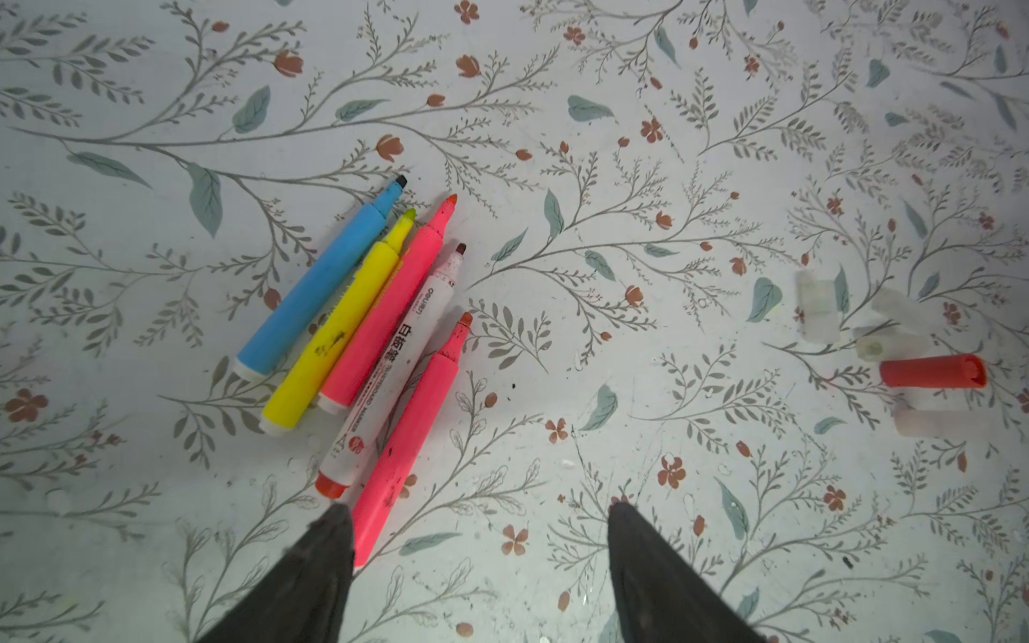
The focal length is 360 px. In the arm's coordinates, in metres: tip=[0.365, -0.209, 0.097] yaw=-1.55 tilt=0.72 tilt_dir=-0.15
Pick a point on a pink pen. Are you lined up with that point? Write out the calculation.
Pink pen: pixel (411, 429)
Going straight down, the gripper lands at: (455, 470)
Error right in the image ≈ -0.022 m
Error up in the image ≈ 0.019 m
Image right, in the arm's axes = (cos(yaw), sin(yaw)) = (cos(-1.55), sin(-1.55)) = (0.021, -1.000)
Image up, in the arm's axes = (-sin(yaw), cos(yaw)) = (1.000, 0.021)
Move = error right × image right + error up × image up = -0.022 × (0.021, -1.000) + 0.019 × (1.000, 0.021) = (0.019, 0.022) m
New position = tip + move = (0.365, -0.209) + (0.019, 0.022) = (0.384, -0.187) m
Distance to move = √(0.019² + 0.022²) = 0.029 m
Lined up (within 0.02 m)? 0.029 ≥ 0.02, so no
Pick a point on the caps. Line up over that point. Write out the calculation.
Caps: pixel (816, 306)
Going straight down, the gripper lands at: (455, 470)
Error right in the image ≈ 0.225 m
Error up in the image ≈ 0.085 m
Image right, in the arm's axes = (cos(yaw), sin(yaw)) = (cos(-1.55), sin(-1.55)) = (0.021, -1.000)
Image up, in the arm's axes = (-sin(yaw), cos(yaw)) = (1.000, 0.021)
Move = error right × image right + error up × image up = 0.225 × (0.021, -1.000) + 0.085 × (1.000, 0.021) = (0.090, -0.223) m
New position = tip + move = (0.365, -0.209) + (0.090, -0.223) = (0.455, -0.432) m
Distance to move = √(0.090² + (-0.223)²) = 0.240 m
Lined up already (within 0.02 m)? 0.240 ≥ 0.02, so no
